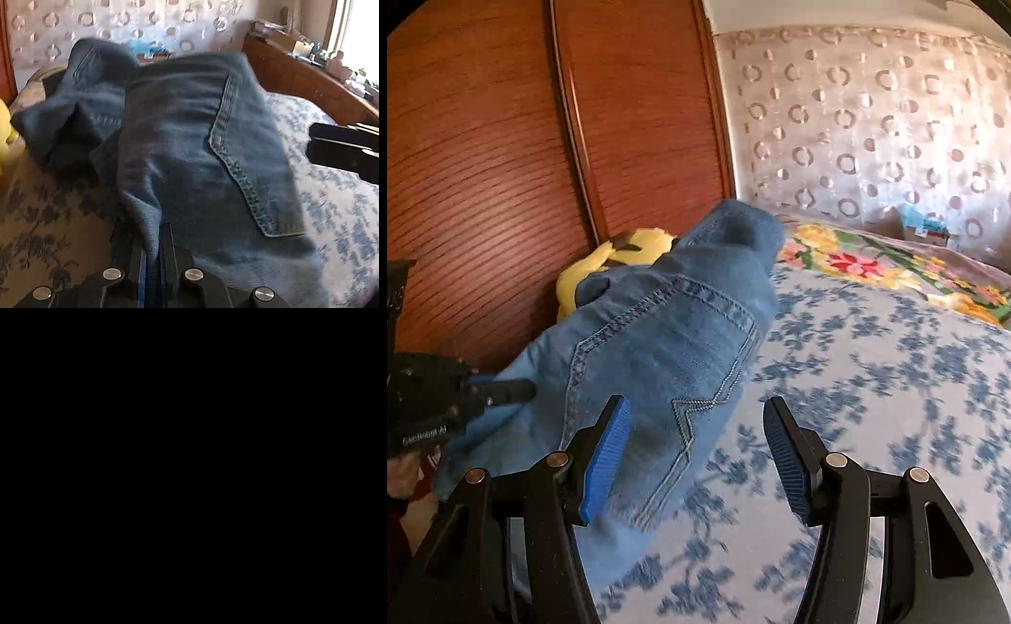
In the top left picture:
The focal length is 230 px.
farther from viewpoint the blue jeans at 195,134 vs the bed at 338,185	The bed
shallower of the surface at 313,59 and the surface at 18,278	The surface at 18,278
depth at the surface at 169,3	5.9 feet
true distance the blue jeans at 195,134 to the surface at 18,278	0.6 feet
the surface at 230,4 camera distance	6.4 feet
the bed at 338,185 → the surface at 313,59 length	6.4 feet
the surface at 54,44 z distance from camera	5.5 feet
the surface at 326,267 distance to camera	0.6 feet
